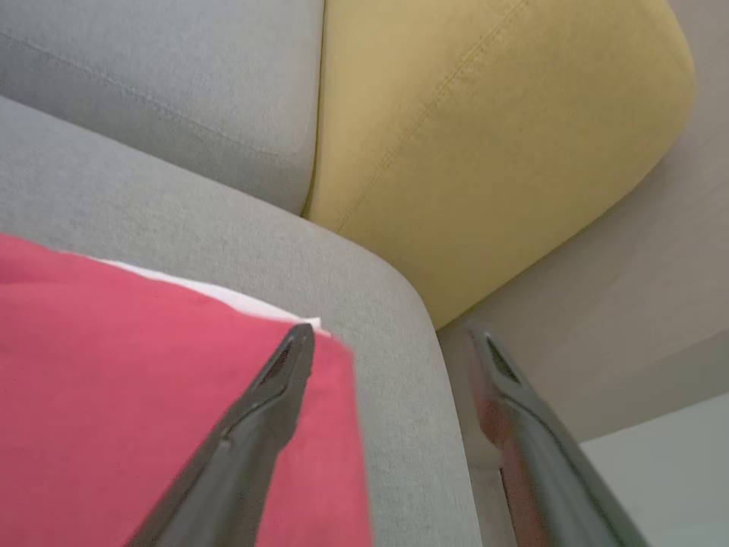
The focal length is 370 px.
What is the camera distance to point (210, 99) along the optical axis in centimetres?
43.0

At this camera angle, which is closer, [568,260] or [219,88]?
[219,88]

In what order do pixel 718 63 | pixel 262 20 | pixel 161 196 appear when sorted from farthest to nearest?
pixel 262 20 > pixel 718 63 > pixel 161 196

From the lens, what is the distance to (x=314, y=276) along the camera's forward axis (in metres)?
0.330

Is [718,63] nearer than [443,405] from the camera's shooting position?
No

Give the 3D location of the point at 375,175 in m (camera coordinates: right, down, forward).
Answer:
(0.013, -0.109, 0.427)

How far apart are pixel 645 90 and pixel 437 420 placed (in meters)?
0.379

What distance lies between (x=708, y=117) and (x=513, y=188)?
0.248 metres

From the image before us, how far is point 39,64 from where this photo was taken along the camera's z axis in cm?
34.5

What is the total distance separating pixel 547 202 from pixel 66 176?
44.6 centimetres

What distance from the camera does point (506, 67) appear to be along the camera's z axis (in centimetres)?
33.5

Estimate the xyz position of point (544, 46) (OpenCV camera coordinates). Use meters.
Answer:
(0.155, -0.196, 0.326)

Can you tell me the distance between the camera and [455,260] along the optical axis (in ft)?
1.623

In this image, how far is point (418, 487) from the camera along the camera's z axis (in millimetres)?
249

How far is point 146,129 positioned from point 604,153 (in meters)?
0.470

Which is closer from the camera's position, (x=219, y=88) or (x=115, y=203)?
(x=115, y=203)

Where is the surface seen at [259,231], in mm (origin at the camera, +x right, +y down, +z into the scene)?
(-90, -36, 328)

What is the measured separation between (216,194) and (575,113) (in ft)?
1.121

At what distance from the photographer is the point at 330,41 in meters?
0.729

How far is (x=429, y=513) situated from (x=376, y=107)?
396 mm

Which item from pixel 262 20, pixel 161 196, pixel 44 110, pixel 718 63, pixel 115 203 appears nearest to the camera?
pixel 115 203

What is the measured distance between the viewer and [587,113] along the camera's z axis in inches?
14.21

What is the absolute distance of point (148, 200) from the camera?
28.1cm
